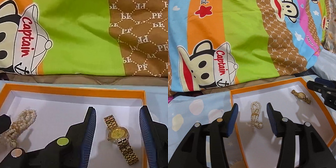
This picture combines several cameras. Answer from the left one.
| the spot at pixel 113,167 depth value | 148 millimeters. |
| the gold watch at 121,139 camera range | 160 millimeters. |
| camera-nearest of the spot at pixel 52,145 and the spot at pixel 54,136 | The spot at pixel 52,145. |
| distance the spot at pixel 97,166 to the gold watch at 121,139 | 39 millimeters. |
| the spot at pixel 158,107 distance to camera | 181 millimeters. |
| measured depth of the spot at pixel 116,158 | 154 millimeters. |
| point-to-point distance the spot at pixel 163,32–the spot at pixel 52,145 | 209 millimeters. |
| the spot at pixel 97,166 z-depth | 152 millimeters. |
